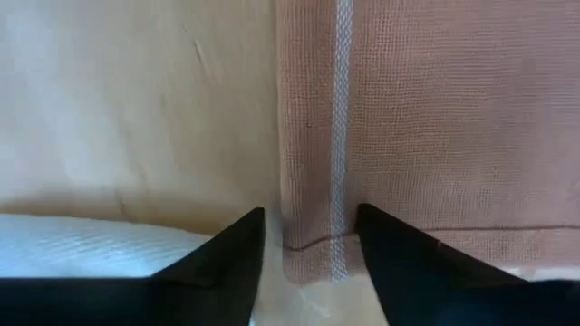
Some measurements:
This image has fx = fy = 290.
Seen from the camera, the cloth at (430, 94) lies at a depth of ten centimetres.
The left/right gap between the gripper fingers and the cloth at (430, 94) measures four centimetres to the right.
In the gripper's frame, the cloth at (430, 94) sits relative to its pointing line, up or down, at four centimetres up.
